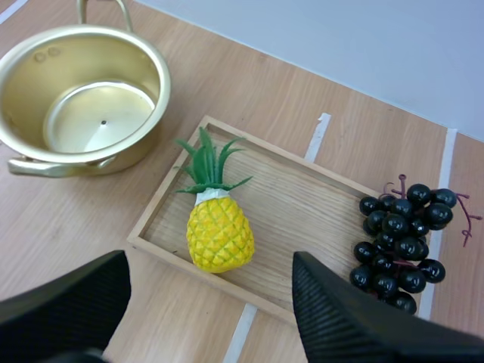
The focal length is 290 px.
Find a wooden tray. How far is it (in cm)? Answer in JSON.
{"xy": [299, 207], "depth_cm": 31.7}
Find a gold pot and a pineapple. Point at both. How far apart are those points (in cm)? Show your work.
Gold pot: pixel (85, 88), depth ≈ 34.6 cm
Pineapple: pixel (219, 234), depth ≈ 23.9 cm
Difference in the image plane ≈ 22.9 cm
Depth difference = 34.6 - 23.9 = 10.7 cm
Distance = √(difference in the image plane² + depth difference²) = √(22.9² + 10.7²) = 25.3 cm
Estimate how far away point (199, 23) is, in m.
0.416
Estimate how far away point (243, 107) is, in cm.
37.2
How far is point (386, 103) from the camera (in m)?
0.396
